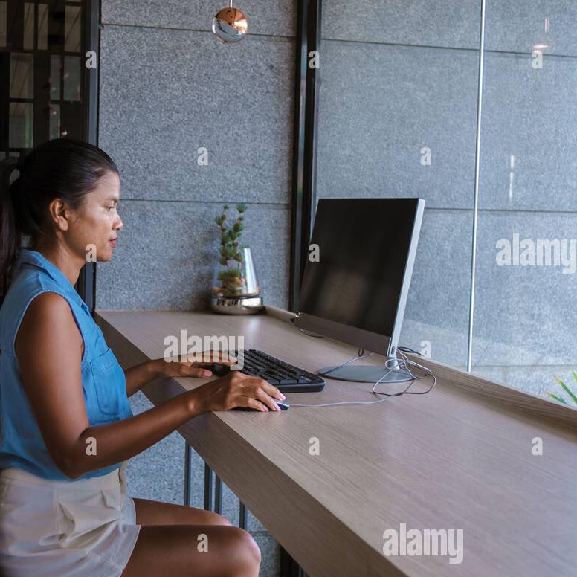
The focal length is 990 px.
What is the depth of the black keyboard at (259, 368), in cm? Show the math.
Edge pixels: (211, 362), (319, 392)
True size ~ 23.3 cm
Apparent size = sqrt((319 - 211)**2 + (392 - 362)**2) = 112 px
Depth = focal length * true size / apparent size = 990 * 23.3 / 112 = 206.0 cm
